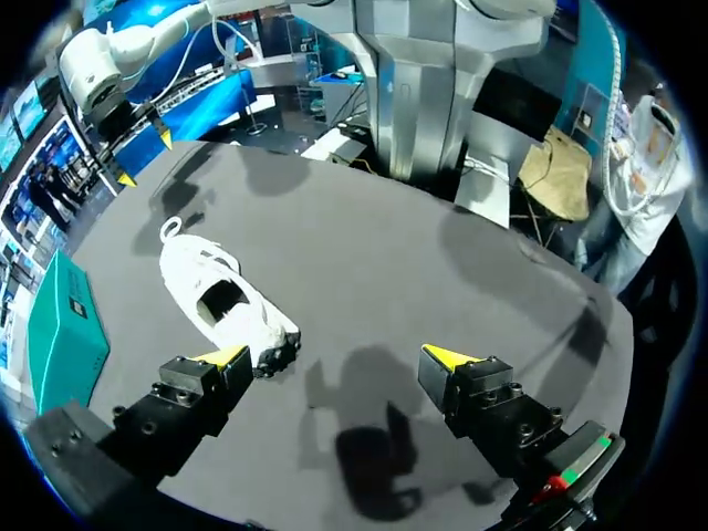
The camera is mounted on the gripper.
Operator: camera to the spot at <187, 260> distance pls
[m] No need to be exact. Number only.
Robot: 0.25
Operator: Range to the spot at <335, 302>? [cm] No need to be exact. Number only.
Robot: 31
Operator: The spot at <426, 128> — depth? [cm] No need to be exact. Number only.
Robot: 58
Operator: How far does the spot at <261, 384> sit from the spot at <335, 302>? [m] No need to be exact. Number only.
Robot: 0.15
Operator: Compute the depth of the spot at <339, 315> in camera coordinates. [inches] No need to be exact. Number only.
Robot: 12
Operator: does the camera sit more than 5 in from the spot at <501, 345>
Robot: yes
